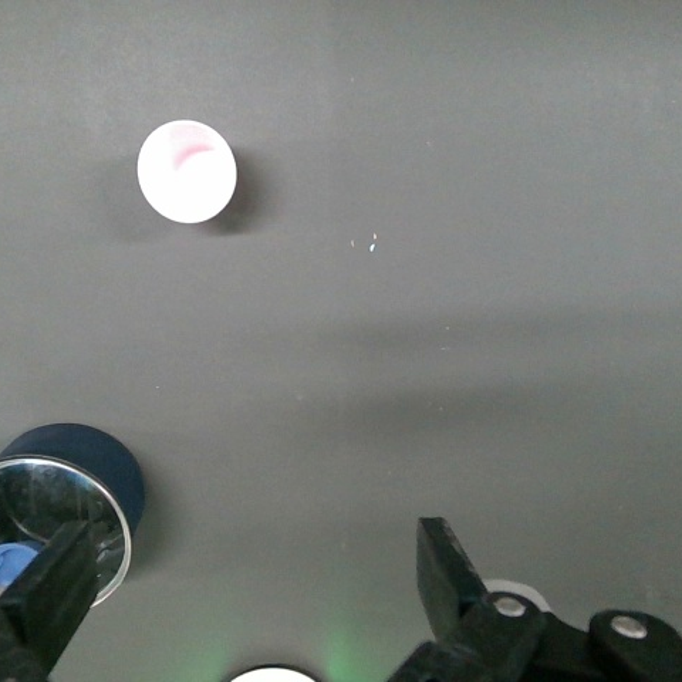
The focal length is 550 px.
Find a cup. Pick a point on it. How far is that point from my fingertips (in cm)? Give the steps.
Where the fingertips would meet: pixel (258, 555), depth ~ 16.4 cm
Cup: pixel (186, 171), depth ~ 47.1 cm
Forward = object depth - fingertip depth = 47.1 - 16.4 = 30.7 cm
Right of the fingertips ~ -8.0 cm
Down from the fingertips ~ -21.3 cm
Total distance = sqrt(forward**2 + right**2 + down**2) = sqrt(30.7**2 + (-8.0)**2 + (-21.3)**2) = 38.2 cm
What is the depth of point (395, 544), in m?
0.620
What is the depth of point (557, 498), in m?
0.606
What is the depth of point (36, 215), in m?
0.510
